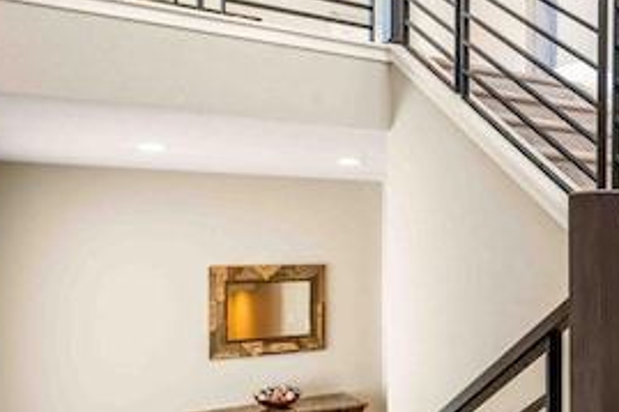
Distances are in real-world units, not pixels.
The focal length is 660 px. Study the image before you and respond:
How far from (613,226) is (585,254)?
0.06 metres

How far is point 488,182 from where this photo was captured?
229 cm

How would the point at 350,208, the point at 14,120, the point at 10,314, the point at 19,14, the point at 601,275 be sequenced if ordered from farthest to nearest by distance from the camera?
the point at 350,208, the point at 10,314, the point at 14,120, the point at 19,14, the point at 601,275

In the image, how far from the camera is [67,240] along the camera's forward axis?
4861mm

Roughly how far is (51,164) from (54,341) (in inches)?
47.1

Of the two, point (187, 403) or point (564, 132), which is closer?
point (564, 132)

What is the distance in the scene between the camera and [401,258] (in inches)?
112

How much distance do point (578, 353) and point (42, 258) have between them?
4.33m

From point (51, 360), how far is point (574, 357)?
172 inches

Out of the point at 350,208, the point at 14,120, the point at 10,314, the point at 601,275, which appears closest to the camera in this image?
the point at 601,275

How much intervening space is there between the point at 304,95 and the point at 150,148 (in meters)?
1.32

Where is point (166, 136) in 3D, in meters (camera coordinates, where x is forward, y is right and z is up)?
(3.39, -0.66, 0.31)

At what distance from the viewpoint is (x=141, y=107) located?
2.64m

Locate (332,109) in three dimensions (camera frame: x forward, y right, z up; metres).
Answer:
(2.87, 0.12, 0.39)

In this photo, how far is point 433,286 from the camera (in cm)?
261

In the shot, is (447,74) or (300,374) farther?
(300,374)

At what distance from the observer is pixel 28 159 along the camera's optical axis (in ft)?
15.0

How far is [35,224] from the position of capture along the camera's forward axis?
4772 millimetres

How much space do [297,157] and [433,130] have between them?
1591mm

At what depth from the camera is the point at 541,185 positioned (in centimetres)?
198

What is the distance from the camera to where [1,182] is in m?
4.68

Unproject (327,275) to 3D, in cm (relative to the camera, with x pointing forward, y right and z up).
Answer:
(552, 18, -59)
